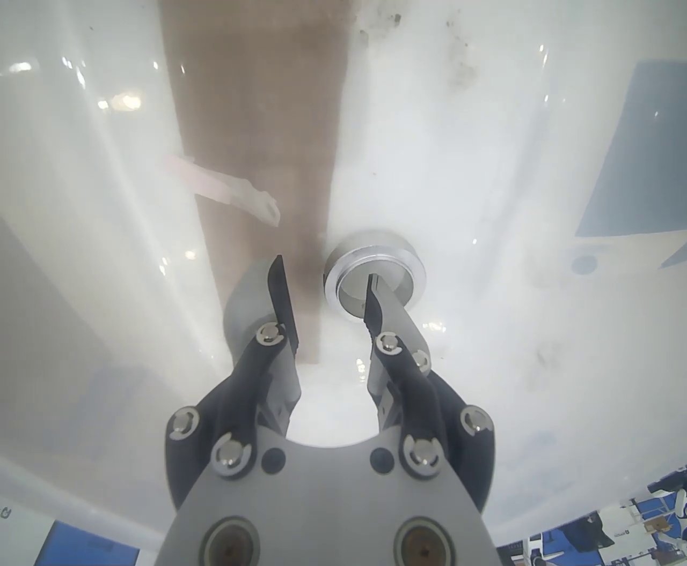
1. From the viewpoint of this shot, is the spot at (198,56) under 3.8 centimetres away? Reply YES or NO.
NO
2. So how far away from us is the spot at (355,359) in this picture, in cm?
18.4
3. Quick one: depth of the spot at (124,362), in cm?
18.9
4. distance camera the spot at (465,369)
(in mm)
191
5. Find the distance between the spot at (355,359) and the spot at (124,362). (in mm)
176
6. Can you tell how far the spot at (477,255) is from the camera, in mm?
132
